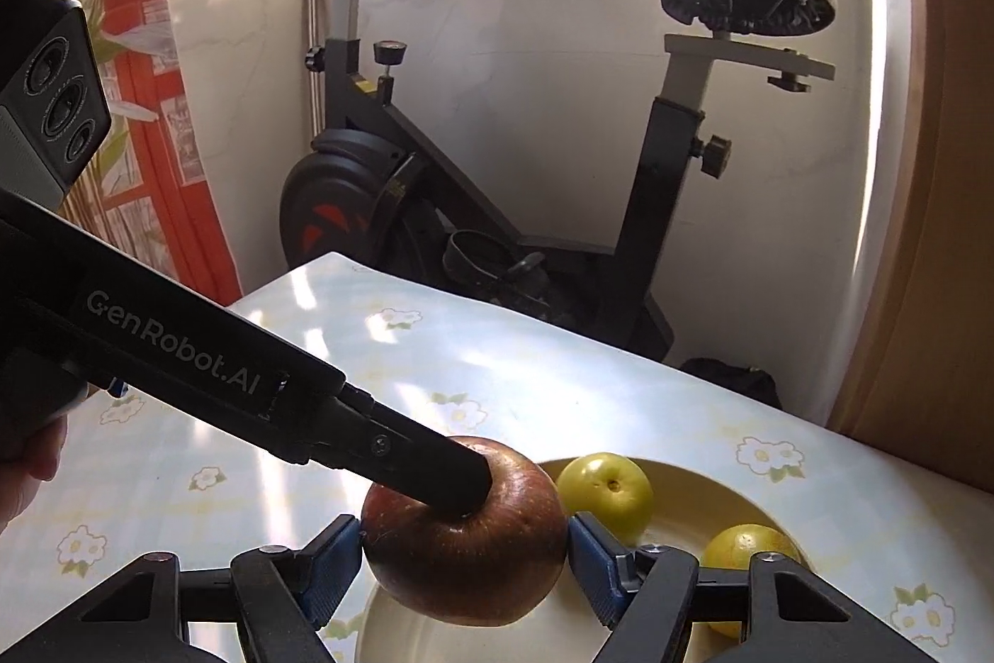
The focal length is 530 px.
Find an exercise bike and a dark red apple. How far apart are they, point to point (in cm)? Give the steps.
Exercise bike: pixel (377, 193), depth ~ 87.3 cm
Dark red apple: pixel (483, 567), depth ~ 12.0 cm
Gap across the image ~ 43.2 cm
Depth gap = 87.3 - 12.0 = 75.3 cm
Total distance = sqrt(gap across the image**2 + depth gap**2) = sqrt(43.2**2 + 75.3**2) = 86.8 cm
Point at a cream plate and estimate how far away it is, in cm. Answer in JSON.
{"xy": [562, 634], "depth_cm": 21.0}
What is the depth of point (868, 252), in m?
0.391
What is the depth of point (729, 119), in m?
0.718
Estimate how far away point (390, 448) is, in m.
0.112
